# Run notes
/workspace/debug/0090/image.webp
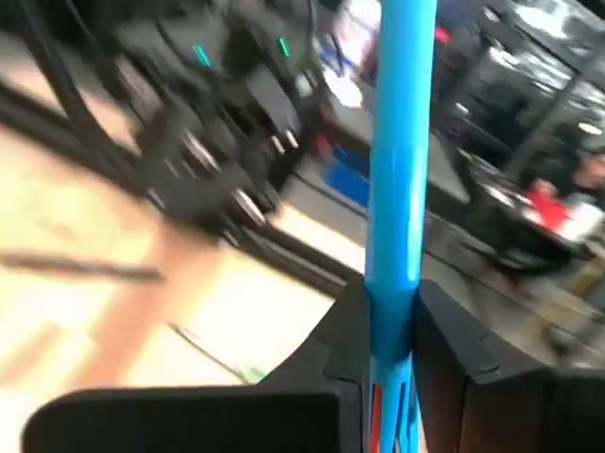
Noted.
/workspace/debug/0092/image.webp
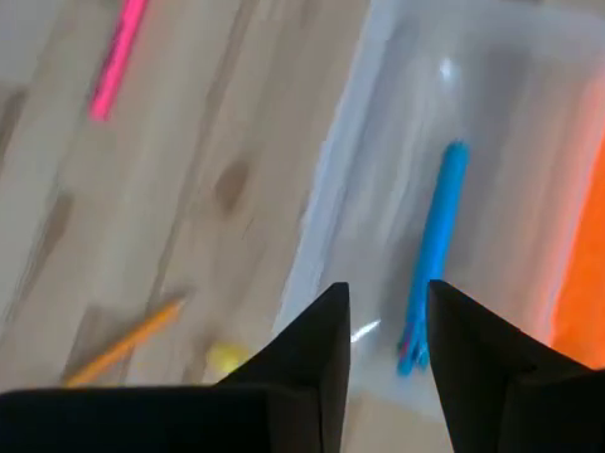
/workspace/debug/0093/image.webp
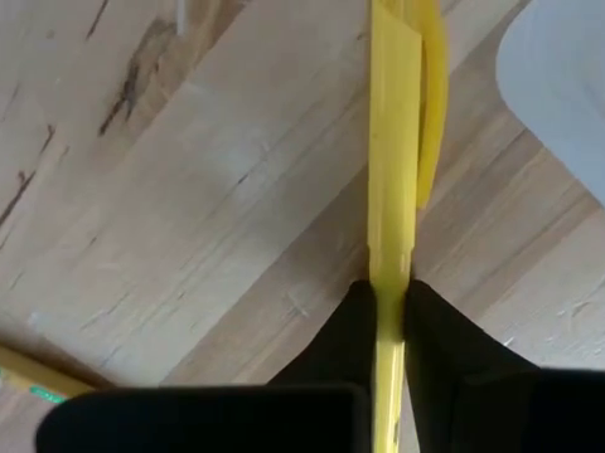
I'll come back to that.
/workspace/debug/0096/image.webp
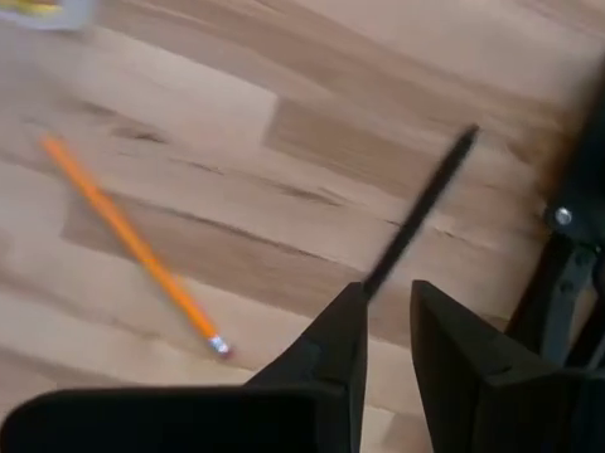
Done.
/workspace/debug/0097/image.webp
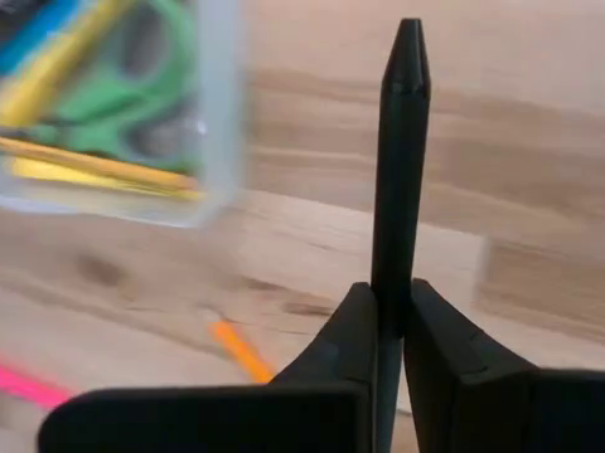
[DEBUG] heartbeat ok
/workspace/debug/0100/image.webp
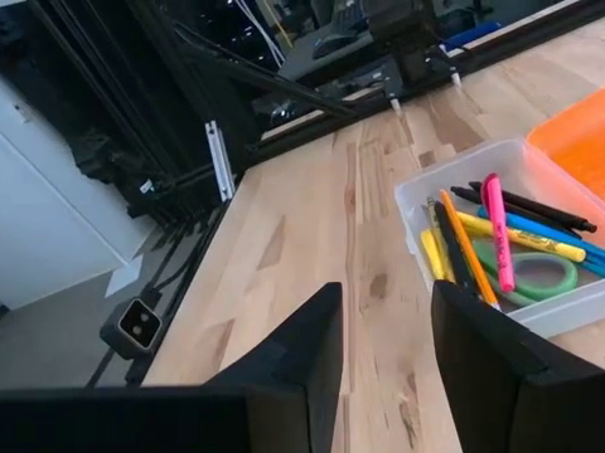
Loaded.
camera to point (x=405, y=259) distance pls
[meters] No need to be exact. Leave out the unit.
0.4
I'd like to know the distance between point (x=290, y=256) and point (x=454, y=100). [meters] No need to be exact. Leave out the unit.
0.4
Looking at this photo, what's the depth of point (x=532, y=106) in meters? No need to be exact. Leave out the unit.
0.5
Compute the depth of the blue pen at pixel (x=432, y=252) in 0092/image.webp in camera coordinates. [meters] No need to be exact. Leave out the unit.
0.2
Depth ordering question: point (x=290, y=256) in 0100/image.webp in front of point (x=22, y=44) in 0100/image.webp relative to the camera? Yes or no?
Yes.
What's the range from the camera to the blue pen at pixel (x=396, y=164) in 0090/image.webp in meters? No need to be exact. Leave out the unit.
0.1
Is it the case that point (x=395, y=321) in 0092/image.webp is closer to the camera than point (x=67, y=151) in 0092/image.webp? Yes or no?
Yes.
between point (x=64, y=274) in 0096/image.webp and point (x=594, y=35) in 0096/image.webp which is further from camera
point (x=64, y=274) in 0096/image.webp
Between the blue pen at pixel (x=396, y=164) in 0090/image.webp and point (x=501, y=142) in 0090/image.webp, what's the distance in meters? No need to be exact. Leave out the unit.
3.6
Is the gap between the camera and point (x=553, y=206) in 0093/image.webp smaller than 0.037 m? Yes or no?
No.
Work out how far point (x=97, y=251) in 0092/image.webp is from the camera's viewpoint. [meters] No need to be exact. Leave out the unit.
0.3
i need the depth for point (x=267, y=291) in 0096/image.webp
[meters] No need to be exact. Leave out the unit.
0.3
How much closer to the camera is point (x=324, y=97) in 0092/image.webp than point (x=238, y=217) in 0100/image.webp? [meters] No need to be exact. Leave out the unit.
0.4
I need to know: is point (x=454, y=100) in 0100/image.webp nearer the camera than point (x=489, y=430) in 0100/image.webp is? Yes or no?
No.
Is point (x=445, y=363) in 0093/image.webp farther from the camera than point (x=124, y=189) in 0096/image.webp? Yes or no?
No.
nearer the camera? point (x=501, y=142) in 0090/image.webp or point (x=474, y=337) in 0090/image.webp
point (x=474, y=337) in 0090/image.webp
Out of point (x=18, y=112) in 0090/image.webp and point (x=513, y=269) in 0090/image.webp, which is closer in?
point (x=18, y=112) in 0090/image.webp
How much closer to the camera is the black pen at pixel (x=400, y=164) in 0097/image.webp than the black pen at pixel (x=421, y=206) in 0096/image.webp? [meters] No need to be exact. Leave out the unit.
0.2
